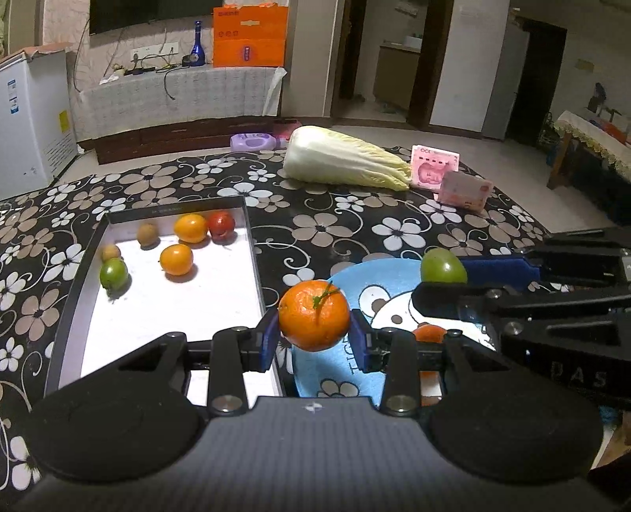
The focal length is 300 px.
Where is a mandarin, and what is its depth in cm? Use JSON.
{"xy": [314, 320], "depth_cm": 14.1}
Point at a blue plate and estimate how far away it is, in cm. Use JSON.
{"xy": [315, 378], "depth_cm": 19.8}
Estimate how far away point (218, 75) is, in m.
1.373
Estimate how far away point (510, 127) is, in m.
2.919
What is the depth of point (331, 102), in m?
2.097
